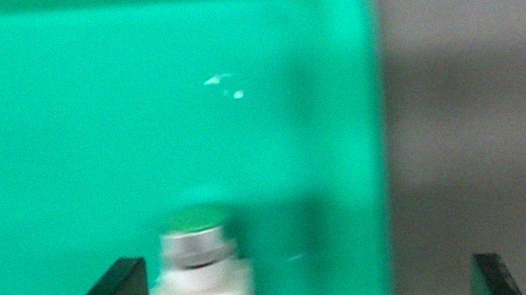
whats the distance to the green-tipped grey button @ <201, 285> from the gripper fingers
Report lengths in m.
Approximately 0.084 m.
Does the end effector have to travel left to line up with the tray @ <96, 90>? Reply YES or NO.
YES.
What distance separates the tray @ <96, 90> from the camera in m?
Approximately 0.240 m.
